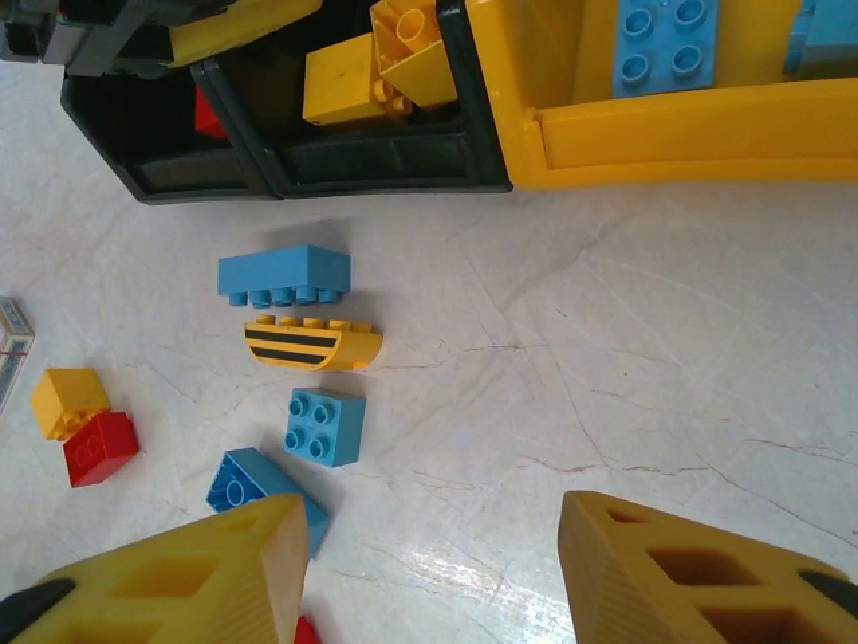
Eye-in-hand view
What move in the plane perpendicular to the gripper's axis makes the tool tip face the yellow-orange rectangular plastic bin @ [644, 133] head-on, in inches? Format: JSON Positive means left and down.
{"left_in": -2.6, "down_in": -2.1}
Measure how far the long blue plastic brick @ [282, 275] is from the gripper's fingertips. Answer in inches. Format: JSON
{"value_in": 7.1}
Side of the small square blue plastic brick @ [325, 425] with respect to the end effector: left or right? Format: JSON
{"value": "left"}
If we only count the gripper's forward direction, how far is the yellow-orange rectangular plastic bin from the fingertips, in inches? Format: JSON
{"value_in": 4.1}
